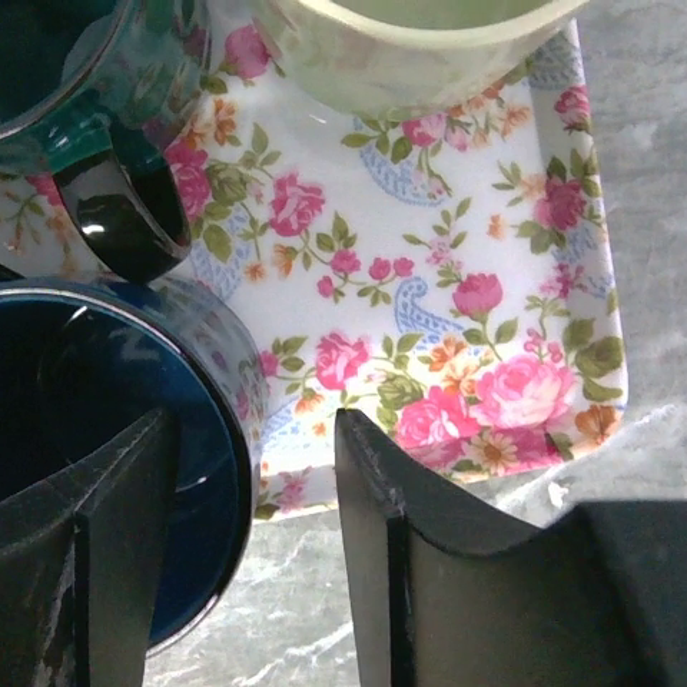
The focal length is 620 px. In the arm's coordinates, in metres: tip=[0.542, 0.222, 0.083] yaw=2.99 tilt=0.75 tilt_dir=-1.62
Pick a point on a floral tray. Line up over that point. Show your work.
Floral tray: at (401, 251)
Spot straight below the gripper: (256, 418)
Gap right in the picture ≈ 0.038 m
Gap up in the picture ≈ 0.040 m
Picture right, in the arm's axes = (cos(yaw), sin(yaw)) = (cos(2.99), sin(2.99)) = (-0.989, 0.151)
Picture up, in the arm's axes = (-sin(yaw), cos(yaw)) = (-0.151, -0.989)
Move = gap right · picture right + gap up · picture up = 0.038 · (-0.989, 0.151) + 0.040 · (-0.151, -0.989) = (-0.044, -0.034) m
Goal = tip + move = (0.542, 0.222) + (-0.044, -0.034) = (0.498, 0.188) m
Length of the move = √((-0.044)² + (-0.034)²) = 0.056 m
Already lined up (within 0.02 m)? 0.056 ≥ 0.02, so no
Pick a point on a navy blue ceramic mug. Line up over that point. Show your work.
Navy blue ceramic mug: at (22, 368)
Spot straight below the gripper: (256, 418)
Gap right in the picture ≈ -0.074 m
Gap up in the picture ≈ 0.006 m
Picture right, in the arm's axes = (cos(yaw), sin(yaw)) = (cos(2.99), sin(2.99)) = (-0.989, 0.151)
Picture up, in the arm's axes = (-sin(yaw), cos(yaw)) = (-0.151, -0.989)
Move = gap right · picture right + gap up · picture up = -0.074 · (-0.989, 0.151) + 0.006 · (-0.151, -0.989) = (0.072, -0.017) m
Goal = tip + move = (0.542, 0.222) + (0.072, -0.017) = (0.614, 0.205) m
Length of the move = √(0.072² + (-0.017)²) = 0.074 m
Already lined up (within 0.02 m)? 0.074 ≥ 0.02, so no
